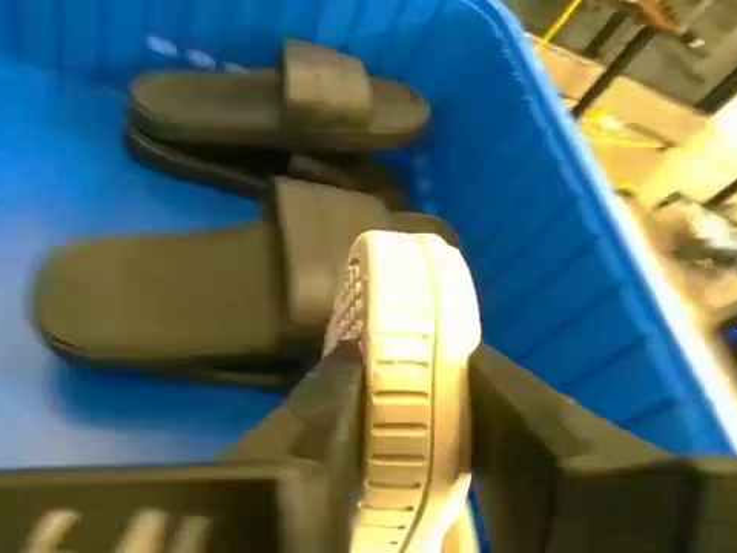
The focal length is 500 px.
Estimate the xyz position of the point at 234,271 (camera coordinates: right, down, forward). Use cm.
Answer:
(-8.4, -0.3, 31.5)

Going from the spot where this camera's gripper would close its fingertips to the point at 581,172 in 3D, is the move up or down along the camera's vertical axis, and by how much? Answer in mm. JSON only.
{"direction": "up", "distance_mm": 82}

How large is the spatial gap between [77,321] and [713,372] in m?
0.313

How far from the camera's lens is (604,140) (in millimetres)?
3429

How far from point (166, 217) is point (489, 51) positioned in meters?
0.297

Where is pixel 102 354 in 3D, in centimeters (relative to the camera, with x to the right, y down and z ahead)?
(-14.0, 4.1, 26.1)

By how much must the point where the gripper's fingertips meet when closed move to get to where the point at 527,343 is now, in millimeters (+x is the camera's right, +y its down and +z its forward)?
(88, 23, 200)

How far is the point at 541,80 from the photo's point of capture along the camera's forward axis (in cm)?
36.2

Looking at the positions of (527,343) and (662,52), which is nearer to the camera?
(527,343)

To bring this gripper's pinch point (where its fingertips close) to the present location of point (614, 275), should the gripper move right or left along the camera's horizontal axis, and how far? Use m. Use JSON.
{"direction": "right", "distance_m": 0.118}

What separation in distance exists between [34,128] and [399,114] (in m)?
0.291

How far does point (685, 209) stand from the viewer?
3029mm

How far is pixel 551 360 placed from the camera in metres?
0.288

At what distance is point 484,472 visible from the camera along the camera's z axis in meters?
0.085

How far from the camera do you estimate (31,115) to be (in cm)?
39.8

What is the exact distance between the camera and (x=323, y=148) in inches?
15.89

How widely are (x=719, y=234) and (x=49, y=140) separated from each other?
3412mm

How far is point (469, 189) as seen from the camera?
1.319 feet

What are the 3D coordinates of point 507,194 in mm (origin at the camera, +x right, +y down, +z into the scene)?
(99, -58, 355)

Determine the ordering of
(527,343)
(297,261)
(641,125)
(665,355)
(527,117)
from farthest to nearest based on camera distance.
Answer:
1. (641,125)
2. (527,117)
3. (527,343)
4. (297,261)
5. (665,355)

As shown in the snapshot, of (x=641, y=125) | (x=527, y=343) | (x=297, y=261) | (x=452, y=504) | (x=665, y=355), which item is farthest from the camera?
(x=641, y=125)

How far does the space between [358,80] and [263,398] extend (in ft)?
0.825

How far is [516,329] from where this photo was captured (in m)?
0.320

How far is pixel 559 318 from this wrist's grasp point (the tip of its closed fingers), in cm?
20.6

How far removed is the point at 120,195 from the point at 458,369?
1.233ft

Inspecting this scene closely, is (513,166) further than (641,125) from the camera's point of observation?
No

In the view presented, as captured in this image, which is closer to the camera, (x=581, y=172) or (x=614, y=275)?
(x=614, y=275)
